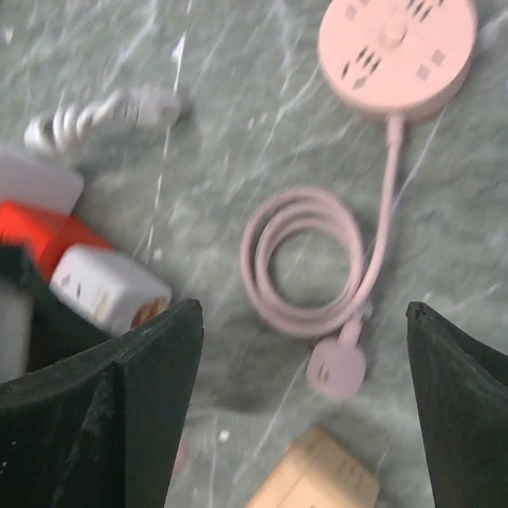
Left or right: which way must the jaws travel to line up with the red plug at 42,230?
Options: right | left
left
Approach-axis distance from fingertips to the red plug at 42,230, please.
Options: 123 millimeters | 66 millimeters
123 millimeters
